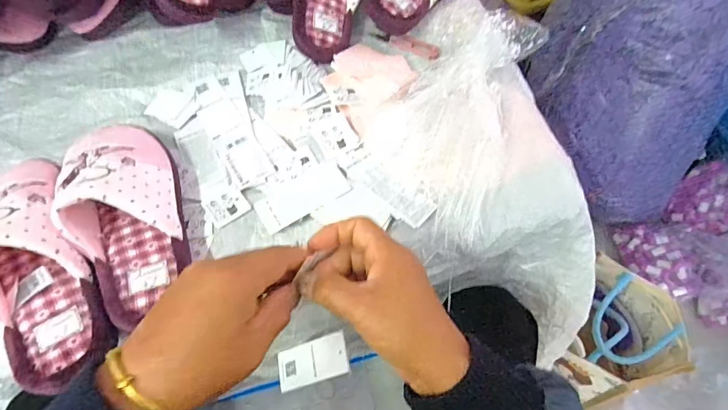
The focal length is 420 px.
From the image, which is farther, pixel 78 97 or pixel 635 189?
pixel 635 189

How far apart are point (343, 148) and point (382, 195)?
0.074m

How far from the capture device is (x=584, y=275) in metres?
0.505

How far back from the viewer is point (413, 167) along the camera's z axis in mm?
452

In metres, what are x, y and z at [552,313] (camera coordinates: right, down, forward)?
(0.248, 0.143, 0.549)

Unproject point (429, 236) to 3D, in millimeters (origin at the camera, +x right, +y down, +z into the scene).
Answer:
(66, 32, 424)

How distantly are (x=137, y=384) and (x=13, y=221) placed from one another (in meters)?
0.229

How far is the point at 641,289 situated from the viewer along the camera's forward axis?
0.756 meters

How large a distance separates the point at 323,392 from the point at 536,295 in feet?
1.631

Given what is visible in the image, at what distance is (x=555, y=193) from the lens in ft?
1.474

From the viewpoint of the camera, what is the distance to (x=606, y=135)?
84.1 centimetres

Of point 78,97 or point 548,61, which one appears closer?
point 78,97

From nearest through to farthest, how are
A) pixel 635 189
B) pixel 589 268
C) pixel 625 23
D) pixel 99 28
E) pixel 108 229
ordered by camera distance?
1. pixel 108 229
2. pixel 589 268
3. pixel 99 28
4. pixel 625 23
5. pixel 635 189

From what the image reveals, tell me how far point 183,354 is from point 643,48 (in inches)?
34.51

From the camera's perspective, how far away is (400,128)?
1.514 ft

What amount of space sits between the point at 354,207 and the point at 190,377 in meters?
0.231

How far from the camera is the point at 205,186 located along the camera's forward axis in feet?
1.496

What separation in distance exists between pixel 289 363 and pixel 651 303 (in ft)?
2.127

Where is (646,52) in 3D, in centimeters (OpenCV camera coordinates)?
(50.9, -27.4, 75.3)

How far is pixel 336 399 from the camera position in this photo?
2.730 ft

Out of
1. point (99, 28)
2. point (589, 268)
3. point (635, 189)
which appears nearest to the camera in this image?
point (589, 268)

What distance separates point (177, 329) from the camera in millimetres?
242

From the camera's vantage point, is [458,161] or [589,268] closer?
[458,161]
